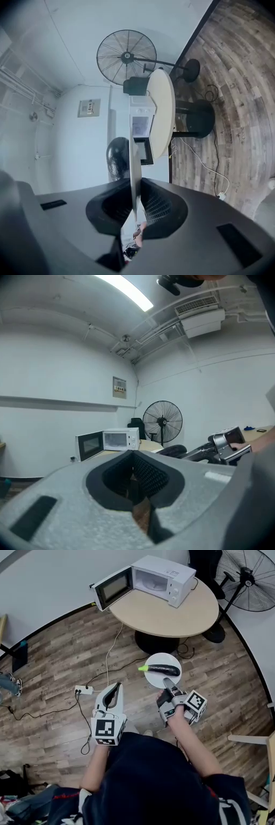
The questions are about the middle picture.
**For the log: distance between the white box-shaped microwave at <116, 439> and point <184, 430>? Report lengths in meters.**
1.485m

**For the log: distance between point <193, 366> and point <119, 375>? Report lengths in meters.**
1.879m

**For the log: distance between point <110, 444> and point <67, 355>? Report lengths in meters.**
1.856m

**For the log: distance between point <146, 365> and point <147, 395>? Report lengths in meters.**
1.018m

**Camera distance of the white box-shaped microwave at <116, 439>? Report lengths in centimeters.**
117.5cm

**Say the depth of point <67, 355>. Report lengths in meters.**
1.066m

